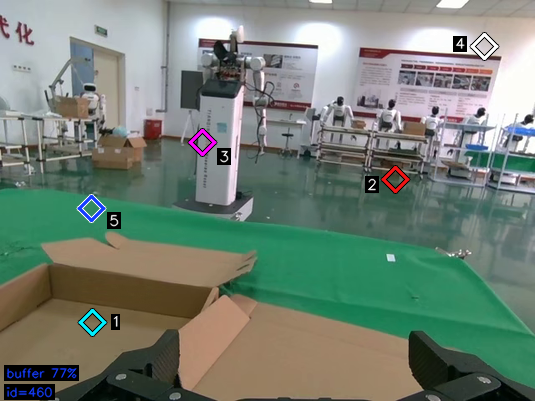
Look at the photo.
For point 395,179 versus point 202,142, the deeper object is point 395,179.
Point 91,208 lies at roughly 2.7 feet from the camera.
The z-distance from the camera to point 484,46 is 18.9 feet.
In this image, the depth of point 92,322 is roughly 1.4 feet.
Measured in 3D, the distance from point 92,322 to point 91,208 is 1.6 feet.
